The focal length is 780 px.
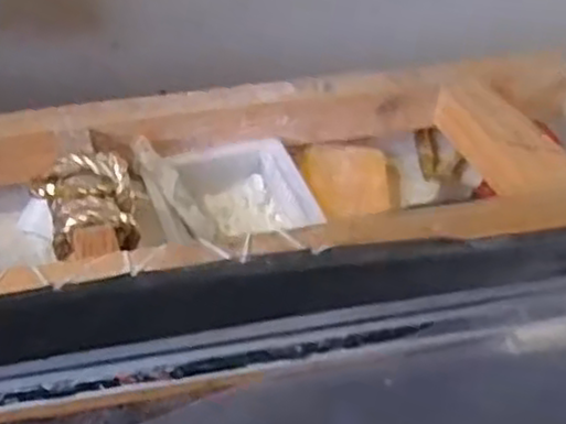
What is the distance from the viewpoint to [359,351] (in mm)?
478

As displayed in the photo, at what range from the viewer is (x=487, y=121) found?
0.549 meters

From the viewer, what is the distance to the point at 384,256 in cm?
43.5

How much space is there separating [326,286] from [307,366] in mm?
54

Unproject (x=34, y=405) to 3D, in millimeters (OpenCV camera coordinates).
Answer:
(-136, 105, 416)

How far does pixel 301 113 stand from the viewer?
0.559 meters

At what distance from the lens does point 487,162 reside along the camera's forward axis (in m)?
0.534

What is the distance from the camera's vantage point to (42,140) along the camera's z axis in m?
0.481

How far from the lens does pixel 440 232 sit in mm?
446

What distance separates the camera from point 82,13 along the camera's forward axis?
2.088 ft

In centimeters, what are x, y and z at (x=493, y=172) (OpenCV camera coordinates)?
(12.3, -2.7, 52.7)

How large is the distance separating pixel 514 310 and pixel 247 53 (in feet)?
1.041

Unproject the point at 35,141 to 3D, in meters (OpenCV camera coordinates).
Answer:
(-0.160, -0.045, 0.480)

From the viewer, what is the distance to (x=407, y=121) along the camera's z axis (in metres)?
0.588
